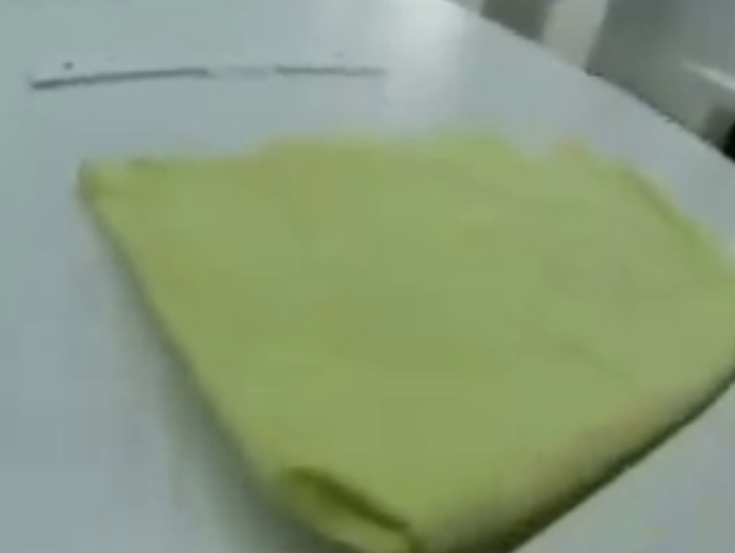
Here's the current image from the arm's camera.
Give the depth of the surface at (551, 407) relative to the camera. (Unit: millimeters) 184
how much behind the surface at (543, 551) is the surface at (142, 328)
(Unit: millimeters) 33
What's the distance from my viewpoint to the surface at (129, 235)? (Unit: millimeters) 202
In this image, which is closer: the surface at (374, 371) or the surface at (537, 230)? surface at (374, 371)
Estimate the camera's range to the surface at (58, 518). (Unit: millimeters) 116
